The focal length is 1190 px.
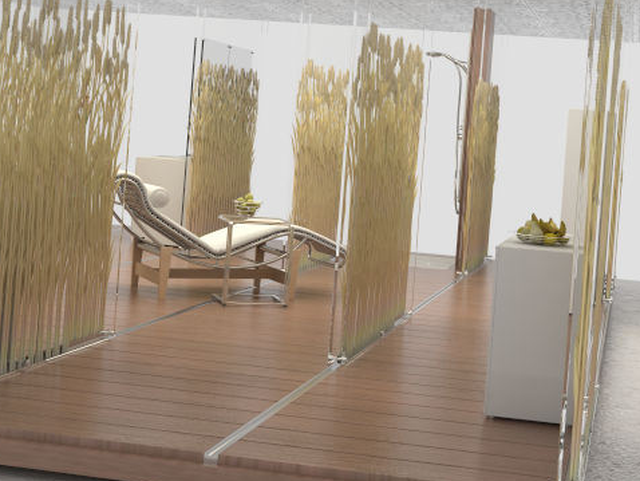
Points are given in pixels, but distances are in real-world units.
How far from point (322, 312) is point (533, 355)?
2859mm

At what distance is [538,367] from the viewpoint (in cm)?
496

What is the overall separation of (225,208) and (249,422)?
693 cm

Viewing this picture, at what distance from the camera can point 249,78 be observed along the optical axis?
11.9 m

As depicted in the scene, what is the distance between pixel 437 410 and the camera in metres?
5.14

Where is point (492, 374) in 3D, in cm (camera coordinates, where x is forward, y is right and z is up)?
(501, 72, -56)

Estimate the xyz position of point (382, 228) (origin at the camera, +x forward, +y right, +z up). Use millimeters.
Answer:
(6569, 345, 67)

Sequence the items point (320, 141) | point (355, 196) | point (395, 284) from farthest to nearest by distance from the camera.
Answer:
point (320, 141) → point (395, 284) → point (355, 196)

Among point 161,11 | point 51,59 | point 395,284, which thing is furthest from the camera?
point 161,11

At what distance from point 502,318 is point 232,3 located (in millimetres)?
6889

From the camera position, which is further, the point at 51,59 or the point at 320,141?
the point at 320,141

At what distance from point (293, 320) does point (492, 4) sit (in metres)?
4.26

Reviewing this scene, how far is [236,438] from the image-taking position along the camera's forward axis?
4.54 m

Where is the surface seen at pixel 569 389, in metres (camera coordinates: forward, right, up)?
(4.08, 0.86, -0.51)

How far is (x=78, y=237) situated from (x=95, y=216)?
195 millimetres

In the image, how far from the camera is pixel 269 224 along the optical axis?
7.73 metres

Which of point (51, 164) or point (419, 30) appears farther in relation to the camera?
point (419, 30)

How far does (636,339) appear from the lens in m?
8.44

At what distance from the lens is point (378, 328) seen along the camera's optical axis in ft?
22.0

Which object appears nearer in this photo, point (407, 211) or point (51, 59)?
point (51, 59)

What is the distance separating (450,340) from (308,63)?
3.25m

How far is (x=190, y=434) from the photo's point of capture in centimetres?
454

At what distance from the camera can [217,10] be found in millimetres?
10828
